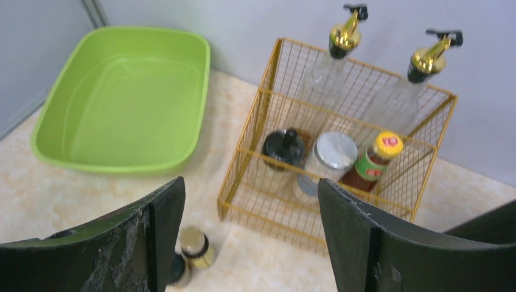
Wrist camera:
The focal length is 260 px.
> What's the sideways correction so the jaws line up with the basket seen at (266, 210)?
Right: 1.9 cm
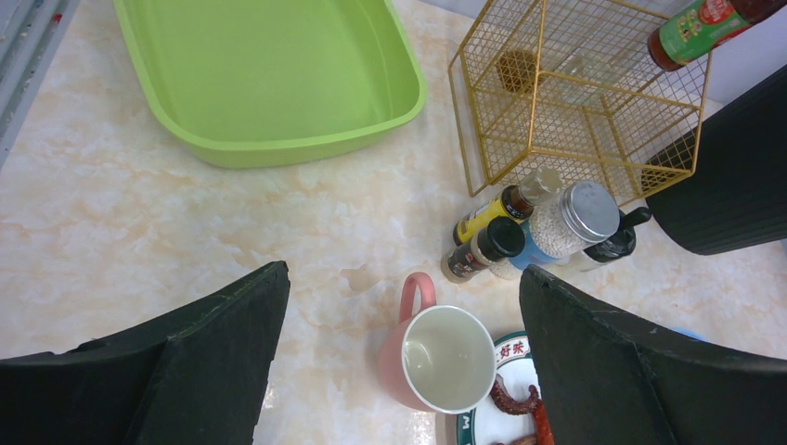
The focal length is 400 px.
> What's the sideways correction so the jaws line up with the mug?
Right: 3.4 cm
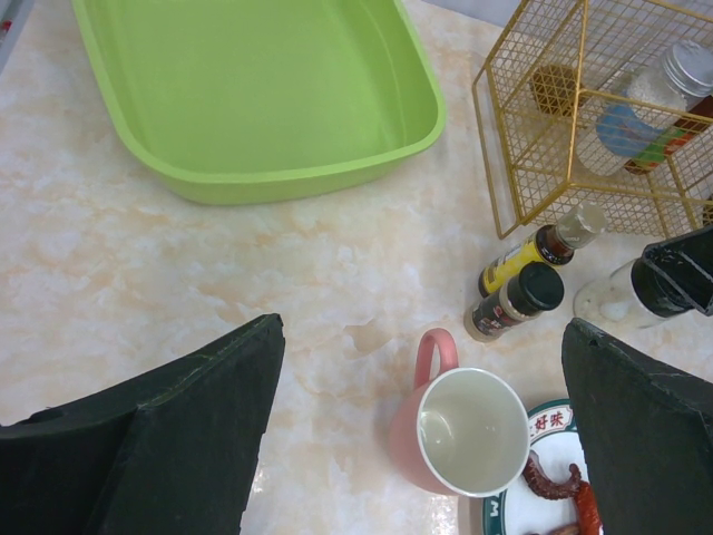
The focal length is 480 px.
> What's the sideways correction so the jaws line up with the mug?
Right: 3.4 cm
